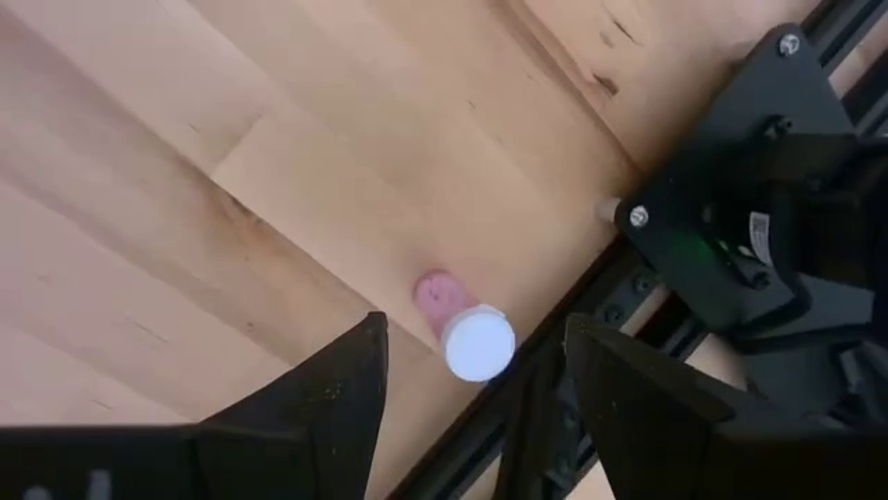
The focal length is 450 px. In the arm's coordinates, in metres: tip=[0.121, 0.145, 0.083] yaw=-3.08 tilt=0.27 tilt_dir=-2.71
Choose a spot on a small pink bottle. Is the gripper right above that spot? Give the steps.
Small pink bottle: at (462, 329)
Going straight down, the gripper lands at: (407, 233)
Gap right in the image: about 0.007 m
Gap up in the image: about -0.019 m
Image right, in the arm's axes = (cos(yaw), sin(yaw)) = (cos(-3.08), sin(-3.08)) = (-0.998, -0.062)
Image up, in the arm's axes = (-sin(yaw), cos(yaw)) = (0.062, -0.998)
Move = gap right * image right + gap up * image up = 0.007 * (-0.998, -0.062) + (-0.019) * (0.062, -0.998) = (-0.008, 0.019) m
New position = tip + move = (0.121, 0.145) + (-0.008, 0.019) = (0.113, 0.164) m
Distance to move = sqrt((-0.008)^2 + 0.019^2) = 0.021 m
Lined up (within 0.02 m)? 0.021 >= 0.02, so no
